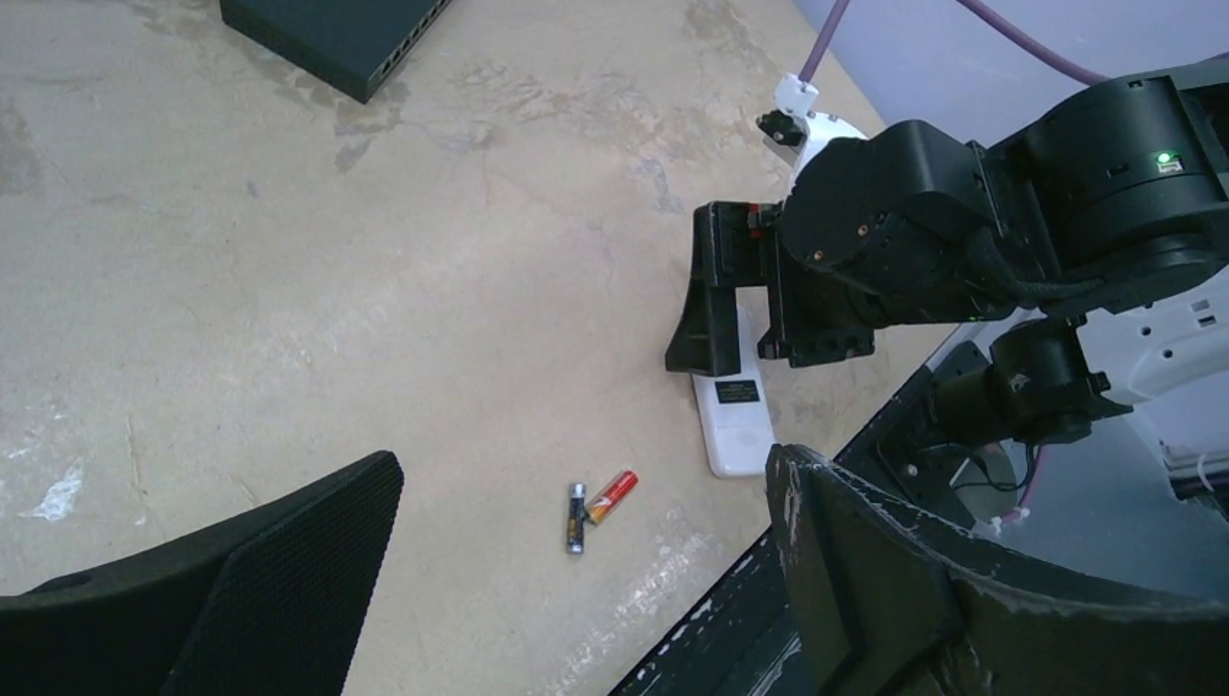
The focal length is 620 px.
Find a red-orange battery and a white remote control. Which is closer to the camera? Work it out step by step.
Red-orange battery: pixel (607, 499), depth ~ 39.2 cm
White remote control: pixel (731, 399), depth ~ 45.0 cm
Compare the depths: 39.2 < 45.0
Closer: red-orange battery
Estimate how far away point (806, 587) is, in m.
0.121
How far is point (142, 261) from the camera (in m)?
0.336
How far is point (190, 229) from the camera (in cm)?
35.2
